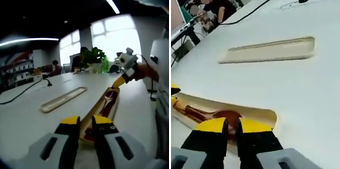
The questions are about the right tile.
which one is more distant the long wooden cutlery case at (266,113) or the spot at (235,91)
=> The spot at (235,91) lies farther out.
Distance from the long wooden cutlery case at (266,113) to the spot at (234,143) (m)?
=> Approximately 0.054 meters.
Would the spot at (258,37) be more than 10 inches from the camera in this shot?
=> yes
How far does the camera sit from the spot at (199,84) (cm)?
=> Its depth is about 29.1 centimeters.
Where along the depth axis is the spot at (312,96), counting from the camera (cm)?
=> 14.7 centimeters.
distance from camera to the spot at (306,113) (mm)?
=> The depth is 136 millimeters.
